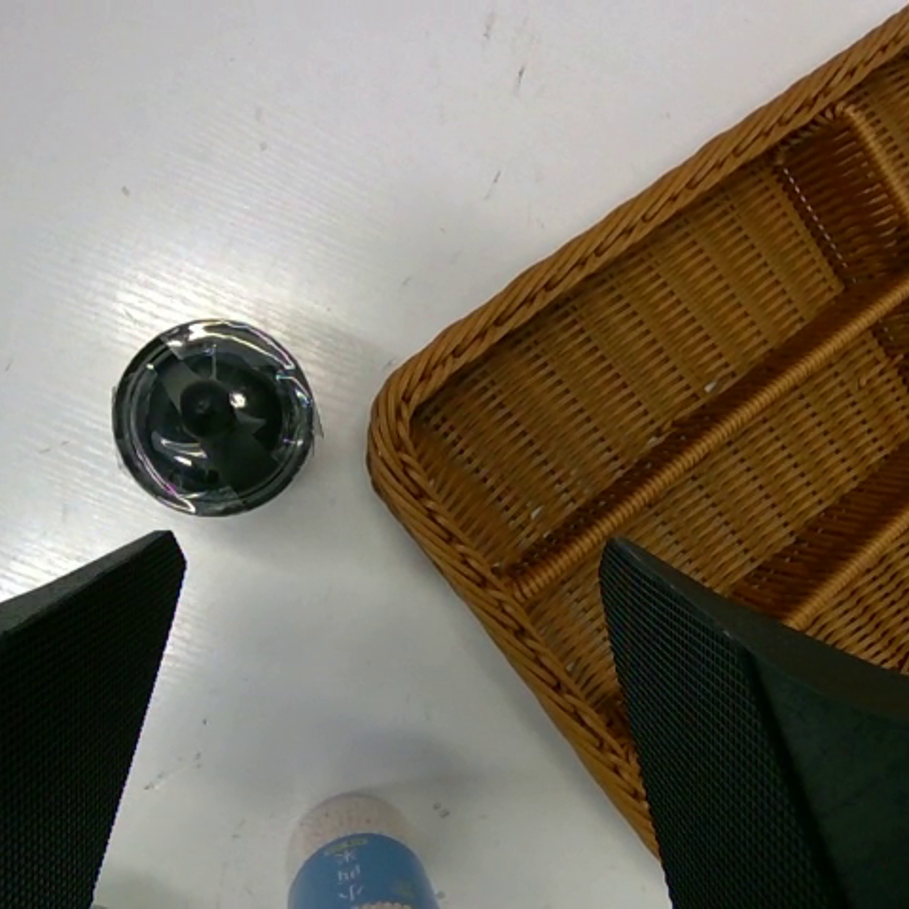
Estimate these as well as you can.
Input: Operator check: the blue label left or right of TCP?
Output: left
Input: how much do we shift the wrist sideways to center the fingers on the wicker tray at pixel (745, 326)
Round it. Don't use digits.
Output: seventeen centimetres to the right
